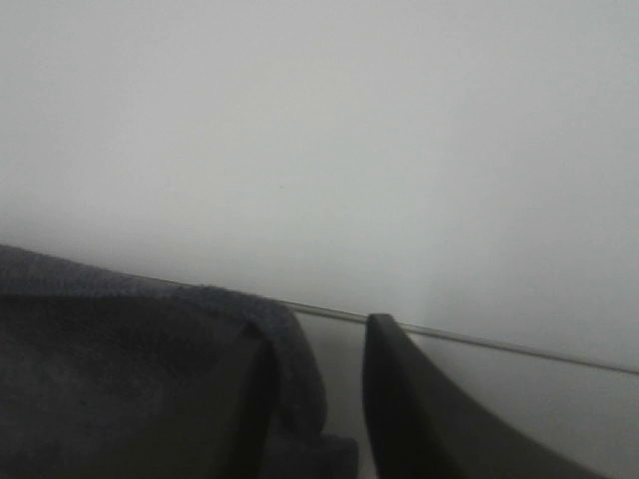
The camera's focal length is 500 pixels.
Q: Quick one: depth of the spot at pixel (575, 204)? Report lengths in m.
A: Looks like 0.203 metres.
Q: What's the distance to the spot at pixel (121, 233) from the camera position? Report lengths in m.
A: That's 0.221 metres.
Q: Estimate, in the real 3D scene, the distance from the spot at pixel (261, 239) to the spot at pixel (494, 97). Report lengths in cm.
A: Around 12.9 centimetres.
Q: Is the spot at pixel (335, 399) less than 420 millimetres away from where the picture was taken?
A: Yes
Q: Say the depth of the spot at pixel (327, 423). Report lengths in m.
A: The spot at pixel (327, 423) sits about 0.173 metres away.
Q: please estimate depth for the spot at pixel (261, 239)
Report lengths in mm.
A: Around 212 millimetres.
